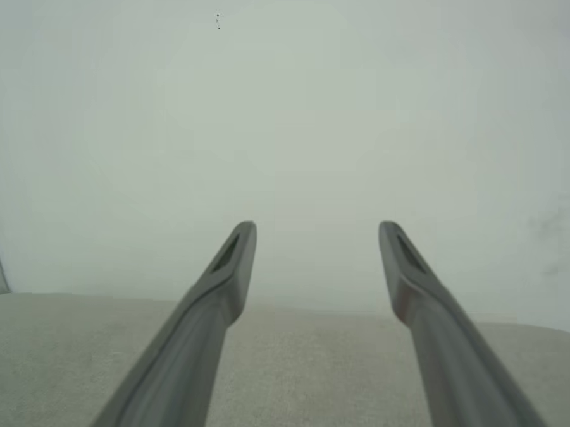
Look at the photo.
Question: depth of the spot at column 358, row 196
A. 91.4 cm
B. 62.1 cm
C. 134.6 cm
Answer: B.

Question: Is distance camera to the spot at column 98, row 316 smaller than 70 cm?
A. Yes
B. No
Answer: A.

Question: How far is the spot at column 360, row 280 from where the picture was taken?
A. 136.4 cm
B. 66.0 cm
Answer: B.

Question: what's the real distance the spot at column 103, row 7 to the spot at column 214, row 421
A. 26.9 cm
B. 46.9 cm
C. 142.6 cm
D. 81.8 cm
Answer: D.

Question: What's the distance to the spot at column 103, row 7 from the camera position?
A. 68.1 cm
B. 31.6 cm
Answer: A.

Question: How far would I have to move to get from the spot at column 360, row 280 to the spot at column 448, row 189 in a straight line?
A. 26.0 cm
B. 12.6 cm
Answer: A.

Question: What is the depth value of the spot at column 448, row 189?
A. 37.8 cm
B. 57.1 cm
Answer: B.

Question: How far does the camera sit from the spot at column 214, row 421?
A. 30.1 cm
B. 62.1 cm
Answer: A.

